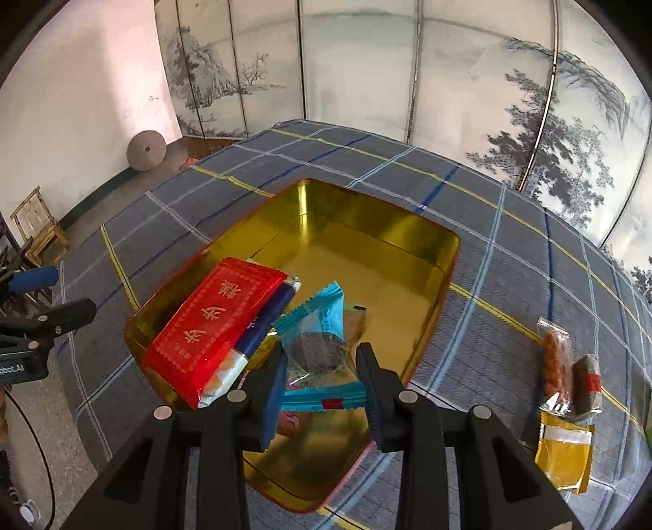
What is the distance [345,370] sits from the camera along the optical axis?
101 millimetres

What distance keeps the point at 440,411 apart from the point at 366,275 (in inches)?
6.85

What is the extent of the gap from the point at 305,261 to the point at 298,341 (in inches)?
5.61

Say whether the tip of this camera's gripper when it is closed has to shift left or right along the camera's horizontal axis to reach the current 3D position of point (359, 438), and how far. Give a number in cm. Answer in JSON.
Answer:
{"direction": "right", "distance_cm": 2.5}

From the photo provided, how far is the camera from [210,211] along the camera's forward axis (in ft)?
1.014

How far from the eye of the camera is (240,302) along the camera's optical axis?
6.10 inches

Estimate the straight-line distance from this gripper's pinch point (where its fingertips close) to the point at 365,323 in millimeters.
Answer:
79

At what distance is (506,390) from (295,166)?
414 millimetres

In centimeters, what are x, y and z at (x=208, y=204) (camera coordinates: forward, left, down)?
(32.0, 16.0, -11.0)

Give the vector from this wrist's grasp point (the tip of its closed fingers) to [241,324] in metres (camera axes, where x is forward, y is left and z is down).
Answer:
(0.018, 0.050, -0.011)

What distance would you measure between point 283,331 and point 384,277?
140mm

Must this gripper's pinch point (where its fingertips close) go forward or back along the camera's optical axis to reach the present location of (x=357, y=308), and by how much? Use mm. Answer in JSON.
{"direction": "forward", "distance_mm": 67}

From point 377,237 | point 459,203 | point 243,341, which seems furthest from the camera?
point 459,203

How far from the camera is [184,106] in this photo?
1381 millimetres

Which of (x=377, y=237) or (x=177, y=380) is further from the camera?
(x=377, y=237)

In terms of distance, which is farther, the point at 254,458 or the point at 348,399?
the point at 254,458

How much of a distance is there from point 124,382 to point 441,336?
11.15 inches

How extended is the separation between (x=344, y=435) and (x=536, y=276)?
0.946ft

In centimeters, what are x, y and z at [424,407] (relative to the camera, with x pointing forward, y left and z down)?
(6.7, -3.3, 4.0)

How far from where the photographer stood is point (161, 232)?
0.286 meters

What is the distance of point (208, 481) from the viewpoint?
40 mm

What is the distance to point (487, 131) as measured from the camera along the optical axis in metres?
0.615

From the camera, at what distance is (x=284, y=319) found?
4.72 inches

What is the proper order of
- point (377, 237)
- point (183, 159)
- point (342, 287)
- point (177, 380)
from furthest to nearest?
point (183, 159), point (377, 237), point (342, 287), point (177, 380)

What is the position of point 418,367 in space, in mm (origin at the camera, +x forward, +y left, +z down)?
(174, -74, 65)

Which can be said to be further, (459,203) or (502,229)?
(459,203)

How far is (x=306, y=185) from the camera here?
0.837ft
